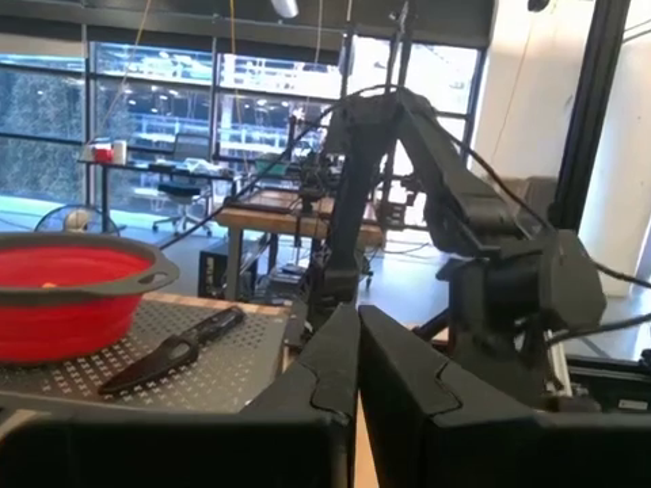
<question>For pixel (235, 76) and pixel (98, 334), how much farther from the camera is the first?</question>
<answer>About 3.41 metres</answer>
<question>Tell me the distance between the camera and pixel (524, 39).</question>
<answer>About 3.64 metres</answer>
<question>i need the depth for pixel (620, 103)</question>
<answer>About 3.57 metres</answer>
